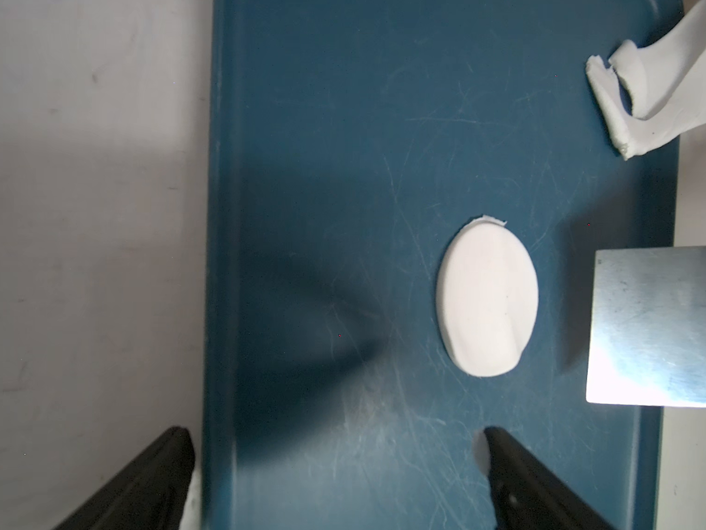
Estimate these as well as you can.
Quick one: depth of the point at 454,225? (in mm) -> 137 mm
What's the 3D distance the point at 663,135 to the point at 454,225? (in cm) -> 16.1 cm
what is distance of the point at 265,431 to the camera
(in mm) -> 106 mm
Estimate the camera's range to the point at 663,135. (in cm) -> 19.3 cm
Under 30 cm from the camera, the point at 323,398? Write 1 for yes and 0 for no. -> 1
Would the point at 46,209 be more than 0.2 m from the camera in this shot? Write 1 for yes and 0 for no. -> 0
